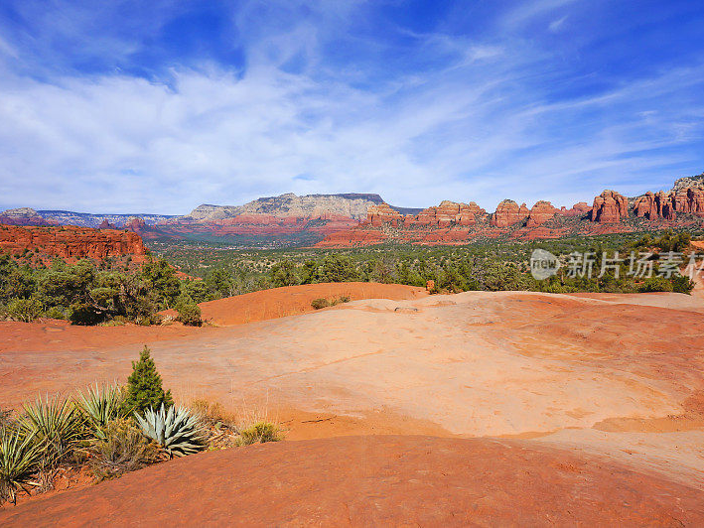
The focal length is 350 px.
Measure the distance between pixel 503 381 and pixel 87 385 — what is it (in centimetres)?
1012

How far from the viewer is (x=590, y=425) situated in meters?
7.23

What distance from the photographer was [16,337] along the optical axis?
11649 millimetres

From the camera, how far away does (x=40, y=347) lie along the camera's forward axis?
35.8 feet

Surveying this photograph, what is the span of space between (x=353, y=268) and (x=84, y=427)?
35670 mm

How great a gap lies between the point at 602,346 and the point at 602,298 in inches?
646

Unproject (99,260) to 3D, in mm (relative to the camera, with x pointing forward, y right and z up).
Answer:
(69452, -50450, 589)

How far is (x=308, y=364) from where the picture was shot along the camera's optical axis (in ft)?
35.6

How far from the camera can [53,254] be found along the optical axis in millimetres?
67932

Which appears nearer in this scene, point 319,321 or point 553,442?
point 553,442

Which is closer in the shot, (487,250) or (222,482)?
(222,482)

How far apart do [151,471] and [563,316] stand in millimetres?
19099

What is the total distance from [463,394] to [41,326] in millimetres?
16049

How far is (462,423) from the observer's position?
23.7 feet

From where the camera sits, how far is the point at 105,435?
4874mm

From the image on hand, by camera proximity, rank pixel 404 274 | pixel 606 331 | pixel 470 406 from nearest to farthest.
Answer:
pixel 470 406 < pixel 606 331 < pixel 404 274

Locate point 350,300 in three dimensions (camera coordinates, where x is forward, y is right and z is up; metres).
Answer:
(26.50, -0.13, -2.82)

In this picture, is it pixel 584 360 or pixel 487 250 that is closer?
pixel 584 360

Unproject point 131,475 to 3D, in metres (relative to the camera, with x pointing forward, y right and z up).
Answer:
(4.27, -2.72, -2.62)

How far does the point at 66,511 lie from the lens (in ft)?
11.1

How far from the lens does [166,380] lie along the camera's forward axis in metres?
8.52

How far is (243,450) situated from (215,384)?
12.7 feet

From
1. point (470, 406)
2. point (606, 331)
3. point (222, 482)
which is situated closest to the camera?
point (222, 482)
